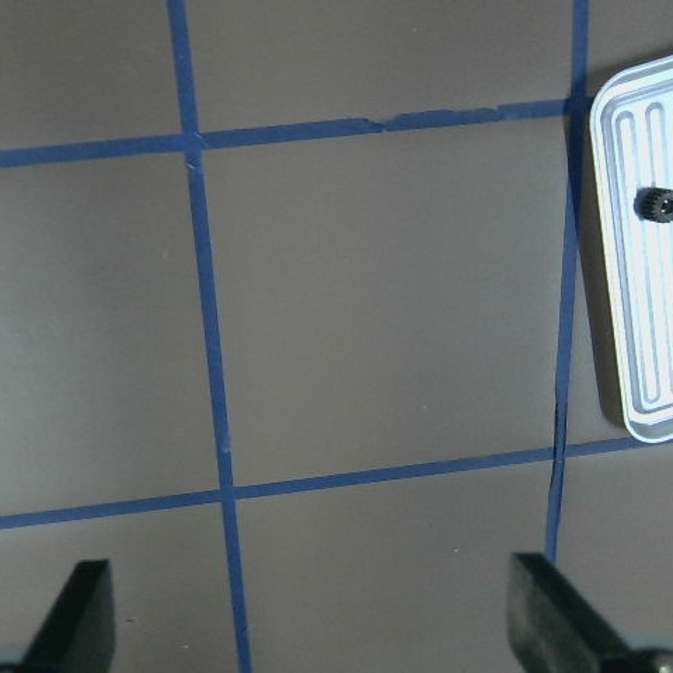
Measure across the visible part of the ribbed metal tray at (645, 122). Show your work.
Real size ~ 26.2 cm
Edge pixels: (647, 63), (647, 440)
Size in the image = 440 - 63 = 377 px
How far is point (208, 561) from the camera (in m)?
0.475
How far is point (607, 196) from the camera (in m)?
0.419
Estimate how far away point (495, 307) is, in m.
0.438
